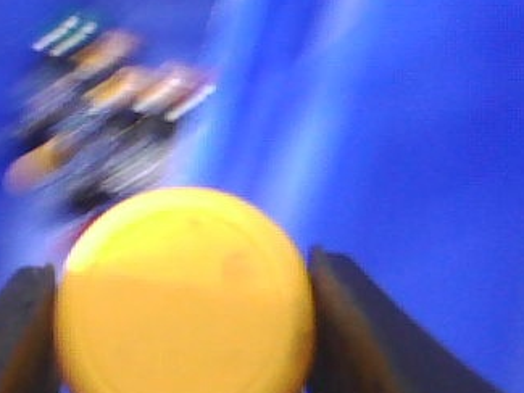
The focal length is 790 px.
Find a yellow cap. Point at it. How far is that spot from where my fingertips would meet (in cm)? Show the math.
Where the fingertips would meet: pixel (183, 318), depth ≈ 11.7 cm
Yellow cap: pixel (184, 329), depth ≈ 10.2 cm
Ahead = object depth - fingertip depth = 10.2 - 11.7 = -1.5 cm
Right of the fingertips ≈ 0.0 cm
Down from the fingertips ≈ -0.3 cm
Distance = √(ahead² + right² + down²) = √((-1.5)² + 0.0² + (-0.3)²) = 1.5 cm
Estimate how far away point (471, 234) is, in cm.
28.3
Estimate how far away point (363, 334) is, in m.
0.090
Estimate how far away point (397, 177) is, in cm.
25.4
